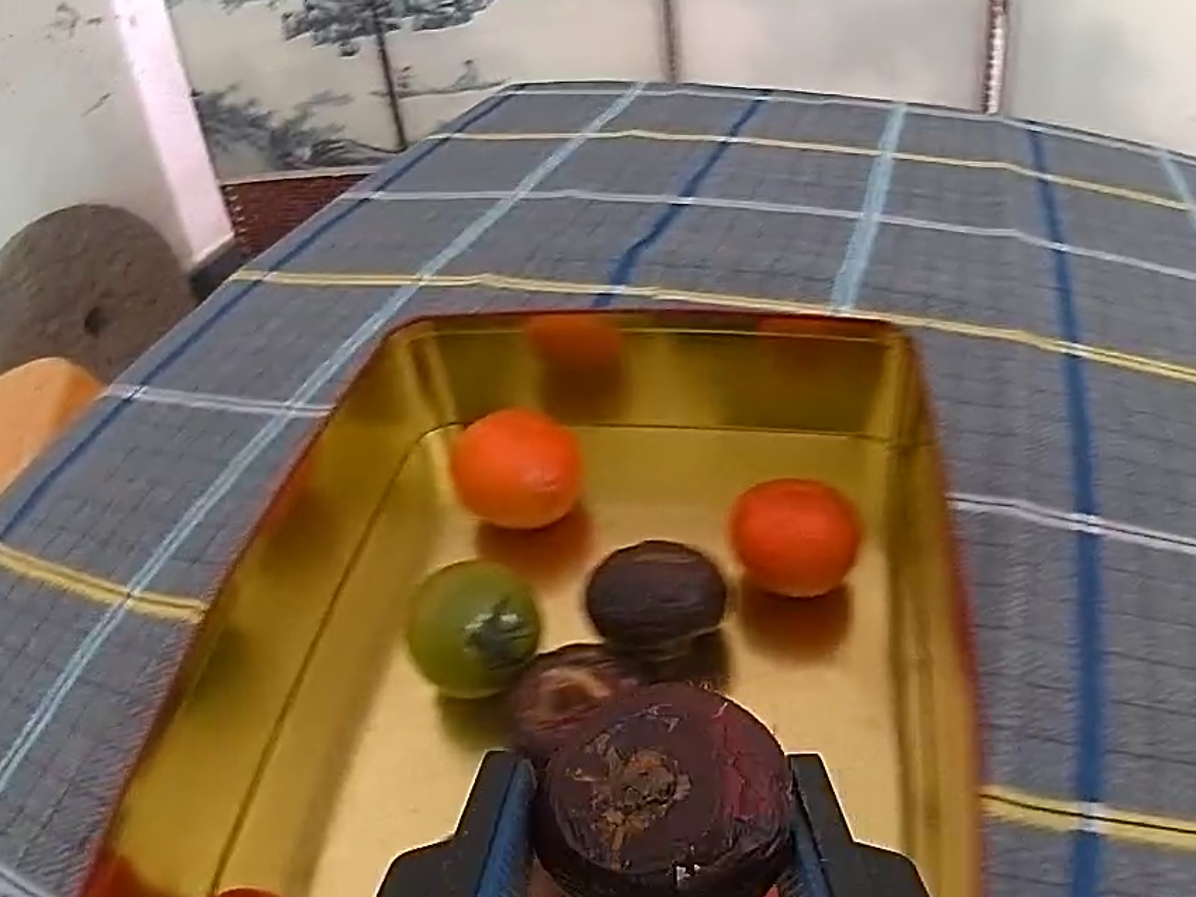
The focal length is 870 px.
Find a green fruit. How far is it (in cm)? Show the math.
Location: (470, 623)
Edge pixels: (472, 560), (472, 702)
Size in the image = 702 - 560 = 142 px
True size ≈ 3.6 cm
Distance from the camera = focal length · true size / size in the image = 870 · 3.6 / 142 = 22.1 cm
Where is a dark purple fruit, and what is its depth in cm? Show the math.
Location: (664, 810)
Edge pixels: (548, 875), (783, 751)
Size in the image = √((783 - 548)² + (875 - 751)²) = 266 px
True size ≈ 3.5 cm
Distance from the camera = focal length · true size / size in the image = 870 · 3.5 / 266 = 11.4 cm
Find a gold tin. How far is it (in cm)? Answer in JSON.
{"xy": [309, 750], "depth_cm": 22.2}
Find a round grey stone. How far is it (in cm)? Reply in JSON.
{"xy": [83, 290], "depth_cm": 126.2}
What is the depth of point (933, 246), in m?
0.400
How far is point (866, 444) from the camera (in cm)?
28.6
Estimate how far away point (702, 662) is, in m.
0.236
